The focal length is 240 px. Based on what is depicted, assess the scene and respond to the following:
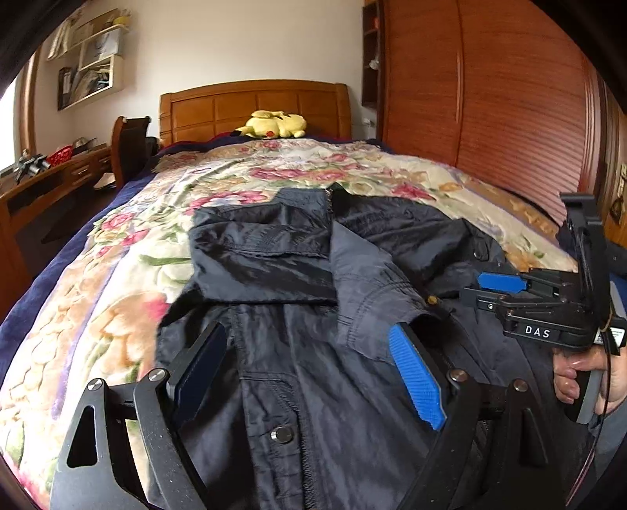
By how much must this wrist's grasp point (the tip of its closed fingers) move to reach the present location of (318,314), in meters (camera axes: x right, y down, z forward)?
(0.012, 0.019, 0.122)

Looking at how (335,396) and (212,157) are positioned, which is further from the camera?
(212,157)

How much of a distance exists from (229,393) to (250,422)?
32 millimetres

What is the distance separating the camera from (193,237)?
33.5 centimetres

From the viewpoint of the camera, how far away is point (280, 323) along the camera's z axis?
0.793 feet

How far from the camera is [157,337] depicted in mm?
203

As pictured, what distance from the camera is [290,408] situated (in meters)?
0.165

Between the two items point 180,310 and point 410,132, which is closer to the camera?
point 180,310

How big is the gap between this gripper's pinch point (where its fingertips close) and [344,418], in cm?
8.6

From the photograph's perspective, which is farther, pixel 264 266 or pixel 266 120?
pixel 266 120

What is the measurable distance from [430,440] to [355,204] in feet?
1.504

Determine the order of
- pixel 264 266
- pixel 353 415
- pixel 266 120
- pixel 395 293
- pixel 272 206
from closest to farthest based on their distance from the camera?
1. pixel 353 415
2. pixel 395 293
3. pixel 264 266
4. pixel 272 206
5. pixel 266 120

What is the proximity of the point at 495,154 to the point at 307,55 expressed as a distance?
4.864ft

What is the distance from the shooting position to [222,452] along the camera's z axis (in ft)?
0.413

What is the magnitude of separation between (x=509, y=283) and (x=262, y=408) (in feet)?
0.840

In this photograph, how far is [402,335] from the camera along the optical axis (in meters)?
0.098

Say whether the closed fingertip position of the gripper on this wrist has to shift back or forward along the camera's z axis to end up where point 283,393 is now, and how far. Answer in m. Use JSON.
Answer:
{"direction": "forward", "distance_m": 0.046}

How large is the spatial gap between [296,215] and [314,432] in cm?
36.8

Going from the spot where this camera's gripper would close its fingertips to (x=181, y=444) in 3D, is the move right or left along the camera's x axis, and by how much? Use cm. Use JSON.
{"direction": "left", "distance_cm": 3.3}

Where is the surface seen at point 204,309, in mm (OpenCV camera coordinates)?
(-115, 51, 250)

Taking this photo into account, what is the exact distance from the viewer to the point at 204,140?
1.393 metres

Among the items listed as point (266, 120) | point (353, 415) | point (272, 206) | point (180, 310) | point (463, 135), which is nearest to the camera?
point (353, 415)

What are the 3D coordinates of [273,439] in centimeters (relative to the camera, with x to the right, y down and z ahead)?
(-2.5, 12.9, 14.1)

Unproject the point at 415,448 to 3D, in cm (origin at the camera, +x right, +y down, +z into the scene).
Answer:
(7.5, 12.8, 11.8)

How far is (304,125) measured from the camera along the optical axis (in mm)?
1418

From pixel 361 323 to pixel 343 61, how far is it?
2.061 metres

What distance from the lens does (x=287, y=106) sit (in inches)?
58.16
